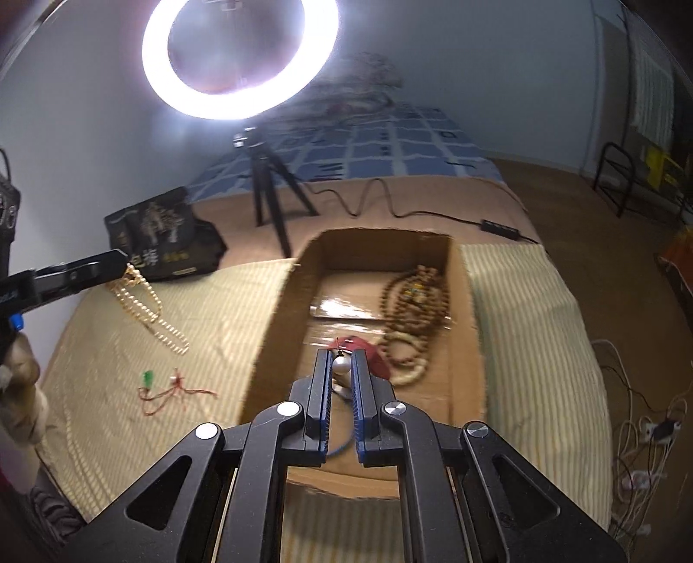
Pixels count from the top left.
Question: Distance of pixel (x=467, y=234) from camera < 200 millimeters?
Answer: No

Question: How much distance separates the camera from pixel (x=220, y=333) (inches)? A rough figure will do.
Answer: 12 inches

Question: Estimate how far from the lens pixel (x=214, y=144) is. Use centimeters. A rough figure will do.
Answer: 92 centimeters

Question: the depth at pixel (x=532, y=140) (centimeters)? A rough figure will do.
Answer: 116 centimeters

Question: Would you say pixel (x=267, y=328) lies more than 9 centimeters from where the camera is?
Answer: Yes

